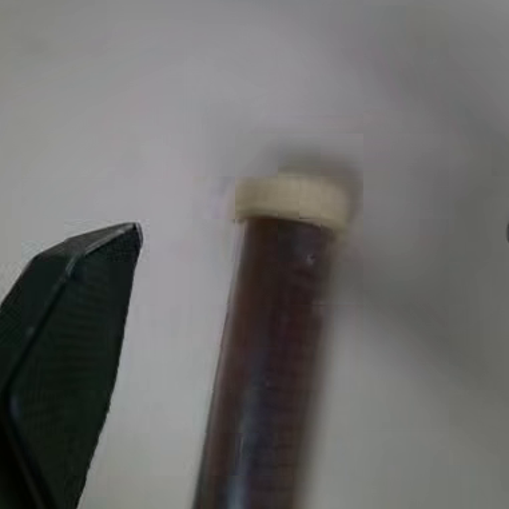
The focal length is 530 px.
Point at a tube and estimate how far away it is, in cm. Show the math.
Position in the image: (278, 330)
Endpoints: (220, 340), (321, 353)
Size in pixels = √((321 - 220)² + (353 - 340)²) = 102 px
True size ≈ 3.0 cm
Depth = focal length · true size / size in pixels = 530 · 3.0 / 102 = 15.6 cm
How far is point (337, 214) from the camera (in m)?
0.16
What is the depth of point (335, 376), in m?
0.16
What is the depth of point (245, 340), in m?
0.15
